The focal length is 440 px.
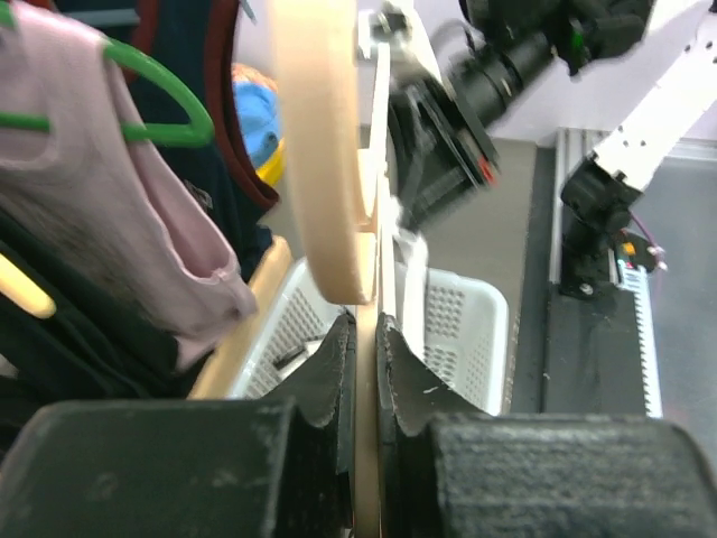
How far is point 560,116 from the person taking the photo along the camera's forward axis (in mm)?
831

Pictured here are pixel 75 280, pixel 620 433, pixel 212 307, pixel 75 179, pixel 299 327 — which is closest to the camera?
pixel 620 433

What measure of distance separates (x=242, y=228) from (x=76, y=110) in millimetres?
307

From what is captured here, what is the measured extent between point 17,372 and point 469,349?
0.446m

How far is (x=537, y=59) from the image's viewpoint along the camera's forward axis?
35.0cm

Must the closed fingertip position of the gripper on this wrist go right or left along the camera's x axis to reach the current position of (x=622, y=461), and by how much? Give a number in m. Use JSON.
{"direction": "right", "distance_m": 0.018}

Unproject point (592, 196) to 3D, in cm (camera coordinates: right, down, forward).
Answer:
(29.1, -9.3, 55.5)

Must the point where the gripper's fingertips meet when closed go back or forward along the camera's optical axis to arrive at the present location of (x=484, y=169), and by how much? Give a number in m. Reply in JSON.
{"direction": "forward", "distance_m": 0.198}

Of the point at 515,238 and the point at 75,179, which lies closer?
the point at 75,179

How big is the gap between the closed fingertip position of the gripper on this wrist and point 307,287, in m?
0.426

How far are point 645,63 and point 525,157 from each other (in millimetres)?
237

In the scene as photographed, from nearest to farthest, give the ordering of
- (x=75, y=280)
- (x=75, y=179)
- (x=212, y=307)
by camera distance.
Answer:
(x=75, y=280)
(x=75, y=179)
(x=212, y=307)

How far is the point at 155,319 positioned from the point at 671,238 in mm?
737

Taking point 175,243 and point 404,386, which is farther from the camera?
point 175,243

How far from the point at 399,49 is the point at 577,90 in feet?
2.046

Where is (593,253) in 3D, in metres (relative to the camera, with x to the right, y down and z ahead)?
(0.331, -0.023, 0.629)

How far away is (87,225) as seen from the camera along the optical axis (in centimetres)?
39.1

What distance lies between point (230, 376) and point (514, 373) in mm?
364

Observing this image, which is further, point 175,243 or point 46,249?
point 175,243

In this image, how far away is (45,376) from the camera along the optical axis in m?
0.286

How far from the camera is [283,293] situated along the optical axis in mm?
531

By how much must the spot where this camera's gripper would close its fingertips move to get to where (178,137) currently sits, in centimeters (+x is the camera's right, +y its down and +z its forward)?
(-12.4, -10.7, 13.9)

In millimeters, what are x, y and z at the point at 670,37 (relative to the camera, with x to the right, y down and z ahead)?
(491, -372, 694)

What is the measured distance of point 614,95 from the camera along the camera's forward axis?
2.562ft

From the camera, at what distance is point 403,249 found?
356mm

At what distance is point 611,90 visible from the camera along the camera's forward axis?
2.545ft

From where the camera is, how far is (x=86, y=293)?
0.321 metres
